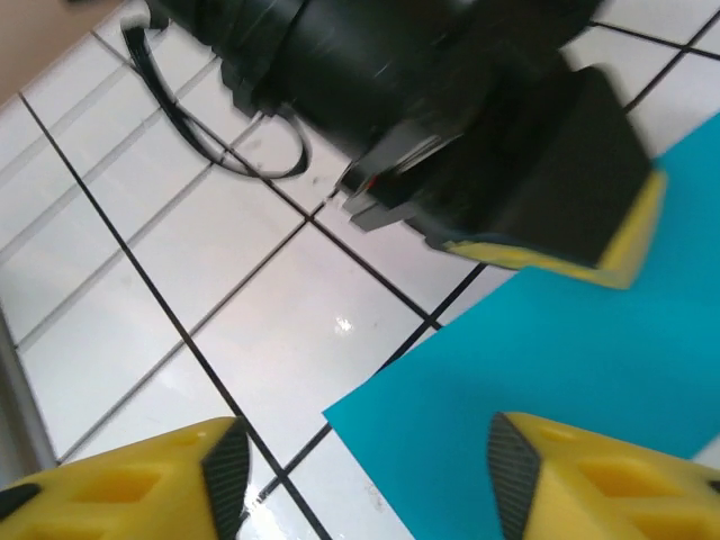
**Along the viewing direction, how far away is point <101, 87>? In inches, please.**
16.7 in.

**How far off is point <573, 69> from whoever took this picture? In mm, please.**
128 mm.

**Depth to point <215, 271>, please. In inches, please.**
10.8 in.

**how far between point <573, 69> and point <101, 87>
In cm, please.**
44.5 cm.

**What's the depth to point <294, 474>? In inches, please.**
8.1 in.

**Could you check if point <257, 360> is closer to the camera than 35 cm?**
Yep.

